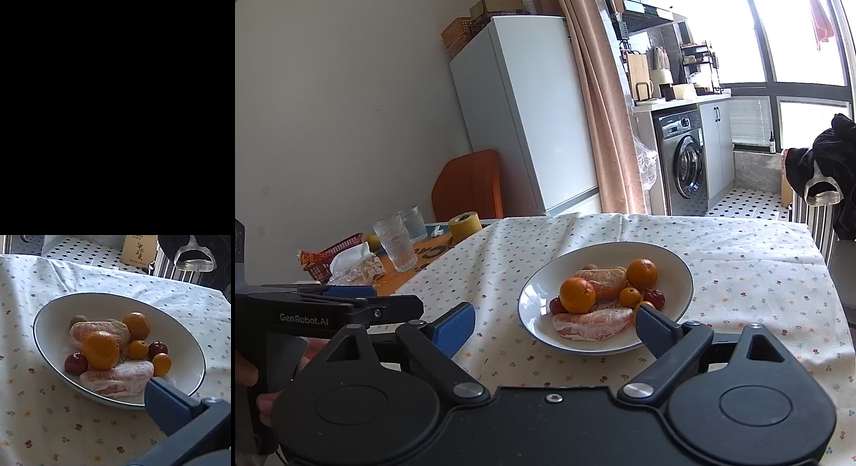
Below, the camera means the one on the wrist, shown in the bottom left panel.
Find out if the cardboard box seen at (x=142, y=240) is farther than 1 metre from the camera
Answer in JSON.
Answer: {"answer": true}
Who's closer to the camera, point (x=176, y=453) or point (x=74, y=242)? Answer in JSON.
Answer: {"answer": "point (x=176, y=453)"}
What's the as-the-crow-flies distance from point (x=78, y=425) to the cardboard box seen at (x=142, y=240)? Report lengths in meters. A rough figure will do. Answer in JSON.
Answer: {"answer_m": 2.35}
Between point (x=202, y=247) and point (x=202, y=407), which is at greater depth? Answer in JSON.
Answer: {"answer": "point (x=202, y=247)"}
I want to know how far point (x=31, y=285) is from the camera. Report lengths in meters. A rough figure will do. Answer in JSON.
Answer: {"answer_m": 0.49}
how much deeper in the frame is point (x=74, y=307) than point (x=78, y=425)
Report lengths in meters. A rough figure will do. Answer in JSON.
Answer: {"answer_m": 0.11}
Estimate the true distance between point (x=31, y=285) and point (x=202, y=407). Report lengths in meters. A rough figure will do. Answer in JSON.
Answer: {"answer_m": 0.44}
